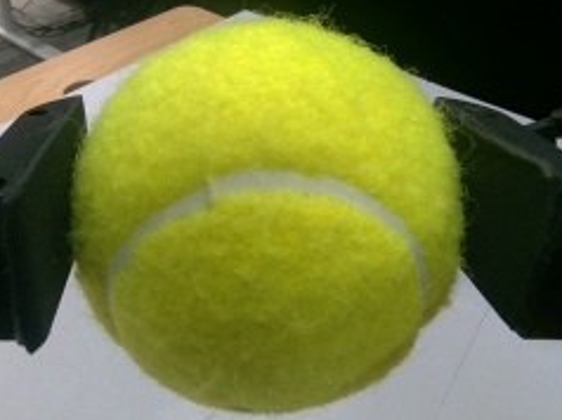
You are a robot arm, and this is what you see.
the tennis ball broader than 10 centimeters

No

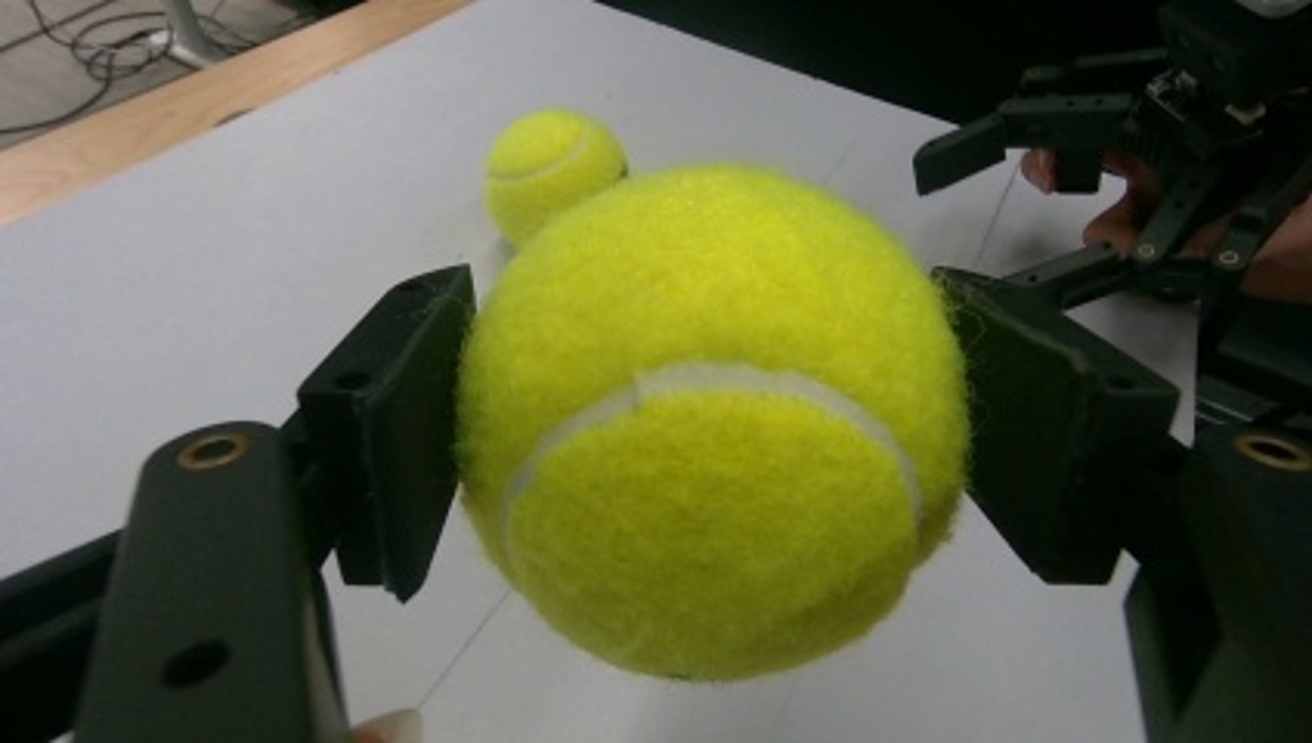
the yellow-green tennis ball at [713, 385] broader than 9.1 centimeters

No

